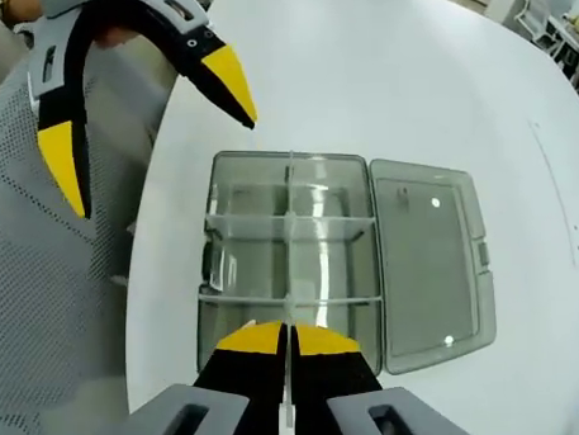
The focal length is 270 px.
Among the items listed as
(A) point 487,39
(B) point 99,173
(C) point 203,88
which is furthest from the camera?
(A) point 487,39

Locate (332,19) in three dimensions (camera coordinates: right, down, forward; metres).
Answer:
(0.071, -0.319, 0.344)

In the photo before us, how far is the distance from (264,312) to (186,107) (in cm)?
22.4

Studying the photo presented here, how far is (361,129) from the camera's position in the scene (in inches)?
10.24

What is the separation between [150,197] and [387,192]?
0.679 feet

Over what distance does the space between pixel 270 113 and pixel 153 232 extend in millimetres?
164

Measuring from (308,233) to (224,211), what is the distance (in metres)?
0.071

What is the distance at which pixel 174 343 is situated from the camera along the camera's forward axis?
181mm

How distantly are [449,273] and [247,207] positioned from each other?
17.7 centimetres

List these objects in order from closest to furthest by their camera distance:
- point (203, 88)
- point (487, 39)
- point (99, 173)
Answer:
point (203, 88)
point (99, 173)
point (487, 39)

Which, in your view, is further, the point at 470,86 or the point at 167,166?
the point at 470,86

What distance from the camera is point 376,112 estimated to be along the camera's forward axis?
271mm

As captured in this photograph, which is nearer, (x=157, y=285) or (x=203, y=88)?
(x=203, y=88)

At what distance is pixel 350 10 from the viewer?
0.364 m

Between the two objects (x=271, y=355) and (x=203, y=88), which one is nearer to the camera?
(x=271, y=355)

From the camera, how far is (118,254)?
22.9cm

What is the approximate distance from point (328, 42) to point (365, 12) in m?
0.158

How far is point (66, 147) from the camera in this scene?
0.088 metres

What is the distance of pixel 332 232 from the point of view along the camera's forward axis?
19.8 cm

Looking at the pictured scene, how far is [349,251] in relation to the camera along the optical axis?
0.213 meters

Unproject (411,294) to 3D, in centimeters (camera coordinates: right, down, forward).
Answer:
(8.9, 5.8, 17.7)

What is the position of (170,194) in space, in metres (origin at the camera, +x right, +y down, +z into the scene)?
(-0.107, -0.020, 0.224)

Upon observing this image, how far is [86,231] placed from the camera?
0.196 m
